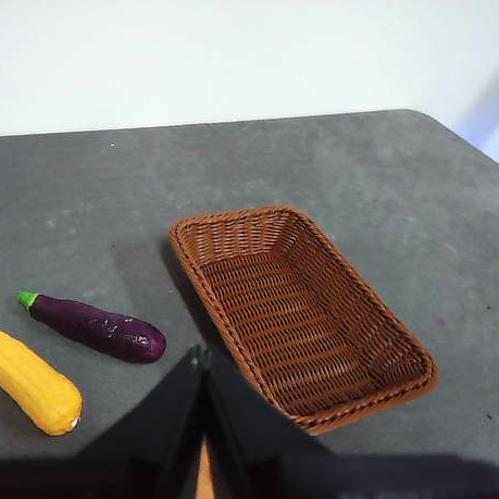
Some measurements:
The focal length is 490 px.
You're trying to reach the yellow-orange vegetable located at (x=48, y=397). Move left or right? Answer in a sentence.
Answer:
To grasp the yellow-orange vegetable located at (x=48, y=397), the jaws have to slide left.
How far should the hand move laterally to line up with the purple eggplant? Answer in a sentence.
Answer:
With respect to the gripper tips, the lateral displacement of the purple eggplant is 3.0in to the left.
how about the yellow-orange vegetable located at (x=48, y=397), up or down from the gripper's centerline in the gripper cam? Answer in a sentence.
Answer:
For the fingers to point right at the yellow-orange vegetable located at (x=48, y=397), the wrist-cam view says move down.
